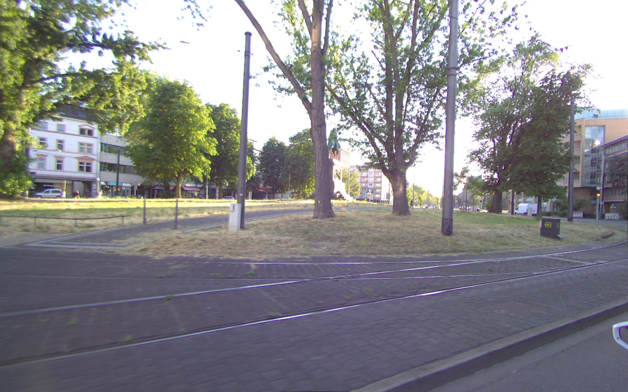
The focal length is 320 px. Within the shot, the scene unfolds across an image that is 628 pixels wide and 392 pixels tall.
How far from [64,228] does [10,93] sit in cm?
1635

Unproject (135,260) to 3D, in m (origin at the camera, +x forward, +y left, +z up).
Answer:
(7.50, 4.22, -1.40)

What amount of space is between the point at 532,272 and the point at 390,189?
11.0 meters

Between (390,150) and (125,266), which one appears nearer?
(125,266)

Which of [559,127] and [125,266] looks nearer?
[125,266]

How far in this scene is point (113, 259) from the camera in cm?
763

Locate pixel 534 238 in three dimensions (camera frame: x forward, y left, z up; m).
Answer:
(15.15, -10.28, -1.82)

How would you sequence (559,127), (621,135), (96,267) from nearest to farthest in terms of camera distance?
1. (96,267)
2. (559,127)
3. (621,135)

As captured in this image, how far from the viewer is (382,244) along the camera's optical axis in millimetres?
10055

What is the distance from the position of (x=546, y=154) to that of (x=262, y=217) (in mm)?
28794

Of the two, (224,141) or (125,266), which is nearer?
(125,266)

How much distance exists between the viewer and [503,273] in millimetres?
8016

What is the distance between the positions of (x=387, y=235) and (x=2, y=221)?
1424 cm

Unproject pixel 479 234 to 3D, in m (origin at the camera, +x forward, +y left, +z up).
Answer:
(13.92, -7.06, -1.48)

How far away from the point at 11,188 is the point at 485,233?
29831mm

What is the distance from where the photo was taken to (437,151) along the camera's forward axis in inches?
754

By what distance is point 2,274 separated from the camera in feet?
19.8

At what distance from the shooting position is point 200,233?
426 inches

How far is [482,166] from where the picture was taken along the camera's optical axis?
130 feet

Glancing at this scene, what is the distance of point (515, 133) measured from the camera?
41762 mm

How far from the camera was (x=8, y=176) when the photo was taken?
2181cm

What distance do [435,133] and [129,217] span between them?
56.8 ft

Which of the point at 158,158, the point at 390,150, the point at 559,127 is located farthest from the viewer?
the point at 158,158
